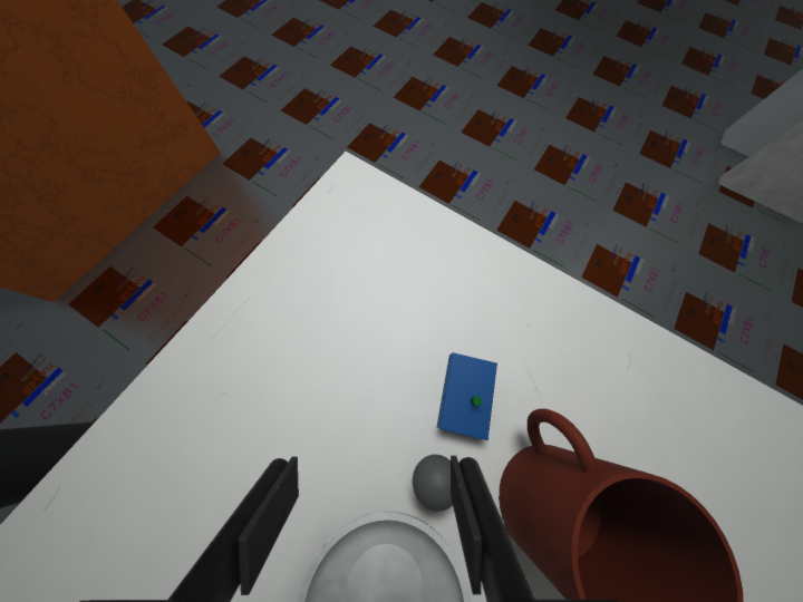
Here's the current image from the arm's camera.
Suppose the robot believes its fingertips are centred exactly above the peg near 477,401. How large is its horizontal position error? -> 8.5 centimeters
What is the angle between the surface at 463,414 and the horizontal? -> 0 degrees
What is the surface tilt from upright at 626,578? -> 0 degrees
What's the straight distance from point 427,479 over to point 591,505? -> 15.3 centimeters
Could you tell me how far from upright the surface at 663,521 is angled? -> 0 degrees
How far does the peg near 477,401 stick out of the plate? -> 1.0 centimeters
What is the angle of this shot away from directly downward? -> 19 degrees
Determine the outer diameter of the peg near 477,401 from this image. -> 0.8 centimeters
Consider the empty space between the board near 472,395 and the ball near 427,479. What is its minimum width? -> 2.0 centimeters
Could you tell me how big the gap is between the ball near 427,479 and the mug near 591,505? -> 4.0 centimeters
